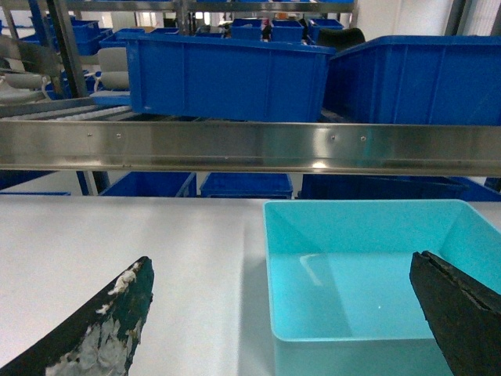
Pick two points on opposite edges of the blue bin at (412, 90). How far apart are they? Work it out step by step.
Physical size ~ 15.1 cm
Endpoints: (412, 36), (412, 123)
Apparent size = 123 - 36 = 87 px
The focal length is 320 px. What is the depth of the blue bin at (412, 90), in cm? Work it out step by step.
Depth = focal length * physical size / apparent size = 320 * 15.1 / 87 = 55.5 cm
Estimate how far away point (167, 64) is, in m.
0.691
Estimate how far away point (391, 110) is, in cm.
59.2
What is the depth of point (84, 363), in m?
0.066
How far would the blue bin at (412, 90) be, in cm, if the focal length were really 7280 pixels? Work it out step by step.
Depth = focal length * physical size / apparent size = 7280 * 15.1 / 87 = 1263.5 cm
